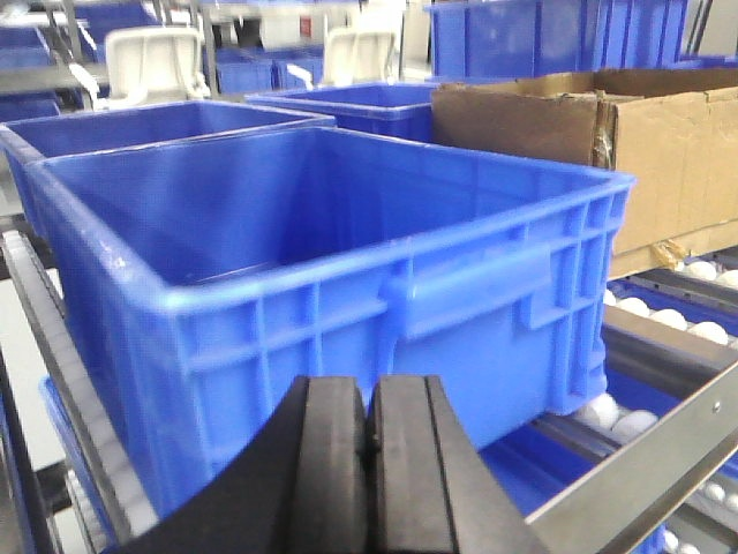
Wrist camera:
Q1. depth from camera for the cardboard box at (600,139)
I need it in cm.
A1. about 54.9 centimeters

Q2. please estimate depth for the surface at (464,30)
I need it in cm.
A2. about 108.1 centimeters

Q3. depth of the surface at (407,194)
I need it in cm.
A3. about 54.0 centimeters

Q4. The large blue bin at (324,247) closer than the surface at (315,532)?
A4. no

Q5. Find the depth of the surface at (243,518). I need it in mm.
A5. about 71 millimeters

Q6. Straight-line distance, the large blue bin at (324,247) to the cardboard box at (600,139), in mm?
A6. about 315 millimeters

